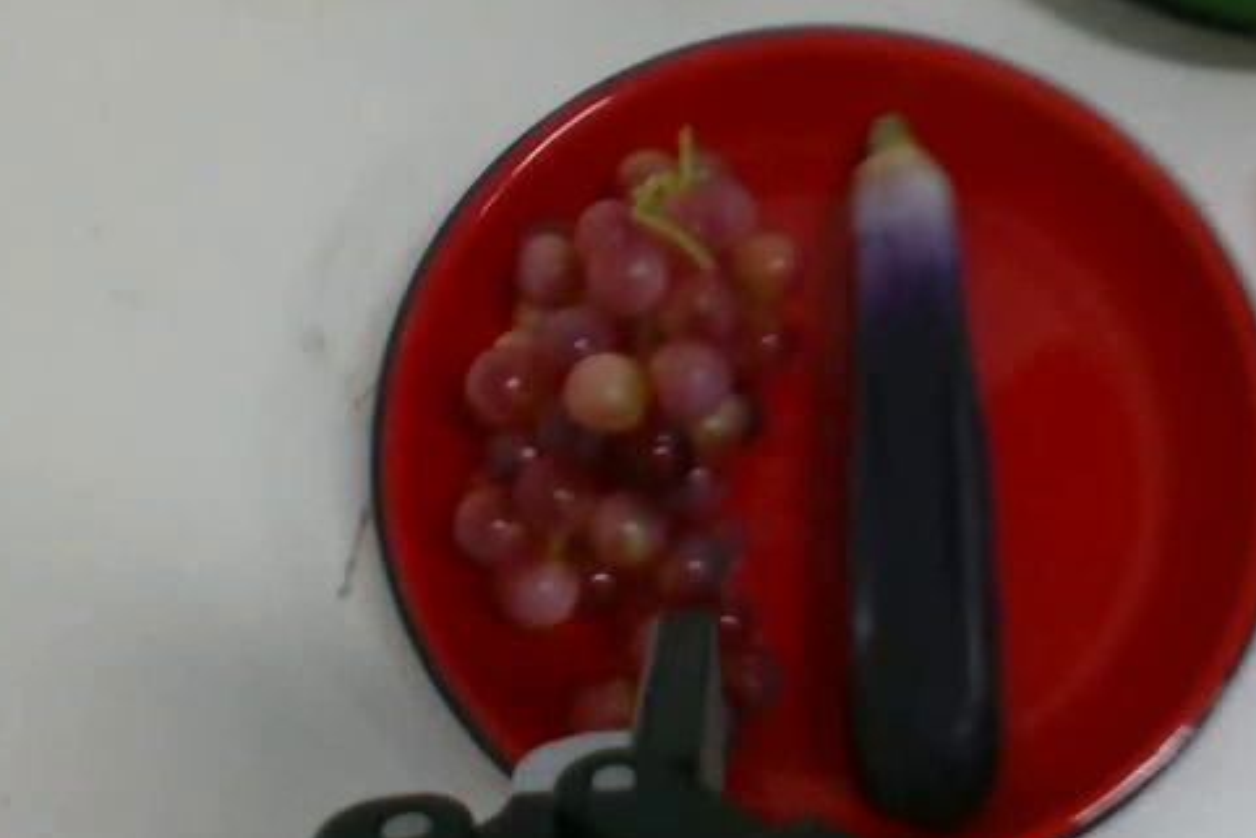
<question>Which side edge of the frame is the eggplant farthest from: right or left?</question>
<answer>left</answer>
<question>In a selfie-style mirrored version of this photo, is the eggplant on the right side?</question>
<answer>no</answer>
